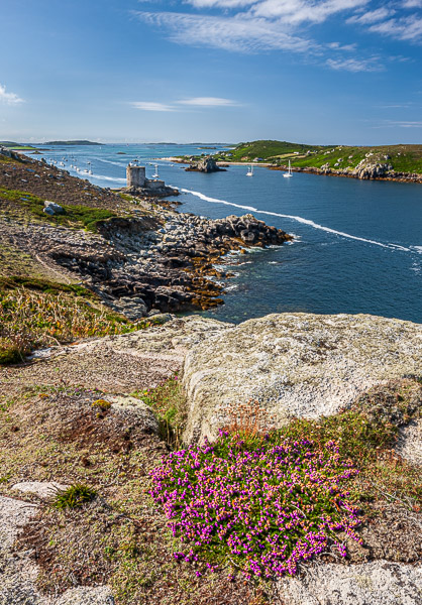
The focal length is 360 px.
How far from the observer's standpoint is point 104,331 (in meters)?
19.9

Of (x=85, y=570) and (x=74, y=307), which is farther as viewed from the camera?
(x=74, y=307)

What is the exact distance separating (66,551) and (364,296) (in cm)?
4457

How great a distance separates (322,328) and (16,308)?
642 inches

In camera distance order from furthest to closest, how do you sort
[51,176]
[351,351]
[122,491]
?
[51,176]
[351,351]
[122,491]

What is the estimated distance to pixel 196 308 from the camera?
40.7 meters

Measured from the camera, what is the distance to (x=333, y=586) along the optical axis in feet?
15.6

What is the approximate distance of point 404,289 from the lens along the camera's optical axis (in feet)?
152

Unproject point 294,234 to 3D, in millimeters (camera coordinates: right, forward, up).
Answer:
(17021, 73875, 13926)

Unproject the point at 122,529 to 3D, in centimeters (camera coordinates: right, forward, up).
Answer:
(-137, 560, -353)

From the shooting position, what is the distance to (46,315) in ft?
66.7

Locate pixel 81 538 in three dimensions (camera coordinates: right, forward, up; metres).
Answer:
(-1.95, 5.43, -3.55)

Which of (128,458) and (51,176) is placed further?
(51,176)

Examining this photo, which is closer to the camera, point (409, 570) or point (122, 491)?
point (409, 570)

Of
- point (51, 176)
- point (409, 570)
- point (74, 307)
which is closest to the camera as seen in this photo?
point (409, 570)

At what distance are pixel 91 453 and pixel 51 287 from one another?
24.0m

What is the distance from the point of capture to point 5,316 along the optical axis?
18109 mm

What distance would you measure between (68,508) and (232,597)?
290 centimetres

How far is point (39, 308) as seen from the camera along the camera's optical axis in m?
21.0

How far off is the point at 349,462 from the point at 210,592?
320 cm

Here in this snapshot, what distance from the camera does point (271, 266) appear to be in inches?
2195

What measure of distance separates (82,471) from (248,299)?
3717cm

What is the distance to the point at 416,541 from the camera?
206 inches
